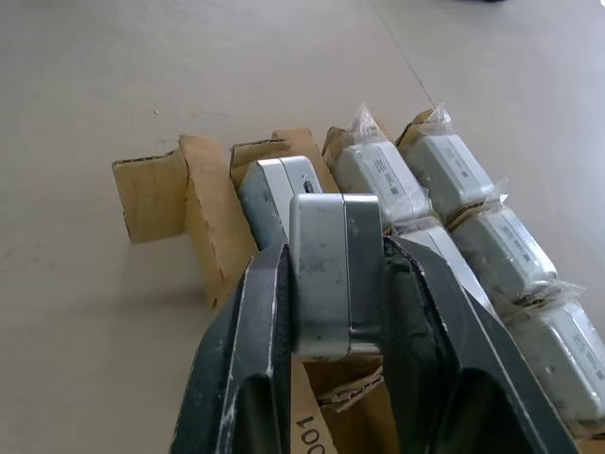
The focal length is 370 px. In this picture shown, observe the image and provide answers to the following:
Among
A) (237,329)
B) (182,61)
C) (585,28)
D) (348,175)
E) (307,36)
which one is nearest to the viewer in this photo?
(237,329)

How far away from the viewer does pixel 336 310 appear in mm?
83

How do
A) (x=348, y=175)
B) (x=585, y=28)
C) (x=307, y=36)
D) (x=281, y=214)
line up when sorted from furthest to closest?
1. (x=585, y=28)
2. (x=307, y=36)
3. (x=348, y=175)
4. (x=281, y=214)

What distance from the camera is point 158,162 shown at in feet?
0.46

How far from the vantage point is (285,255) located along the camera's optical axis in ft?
0.29

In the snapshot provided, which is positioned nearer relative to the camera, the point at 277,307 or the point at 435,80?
the point at 277,307

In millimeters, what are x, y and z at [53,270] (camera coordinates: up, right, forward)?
(-18, -99, 150)

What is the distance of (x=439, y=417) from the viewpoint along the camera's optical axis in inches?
2.42

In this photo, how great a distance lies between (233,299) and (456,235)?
0.14 metres

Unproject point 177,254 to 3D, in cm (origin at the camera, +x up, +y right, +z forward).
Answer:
(-1.3, -5.4, 16.8)

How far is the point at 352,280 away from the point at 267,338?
0.095 feet

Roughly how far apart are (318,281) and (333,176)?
0.10 m

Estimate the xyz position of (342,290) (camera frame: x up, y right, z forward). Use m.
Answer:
(-0.015, 0.010, 0.084)

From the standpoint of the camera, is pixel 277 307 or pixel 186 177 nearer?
pixel 277 307

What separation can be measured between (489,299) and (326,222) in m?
0.09

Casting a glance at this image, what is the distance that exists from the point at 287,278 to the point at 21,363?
0.11m

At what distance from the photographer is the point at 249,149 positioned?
157 mm

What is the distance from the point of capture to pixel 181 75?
0.738 feet

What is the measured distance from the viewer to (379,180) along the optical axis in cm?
16.3

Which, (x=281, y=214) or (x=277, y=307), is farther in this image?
(x=281, y=214)

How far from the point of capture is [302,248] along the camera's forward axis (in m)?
0.09

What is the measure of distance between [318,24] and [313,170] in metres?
0.19

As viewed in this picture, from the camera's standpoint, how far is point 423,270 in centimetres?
7.4
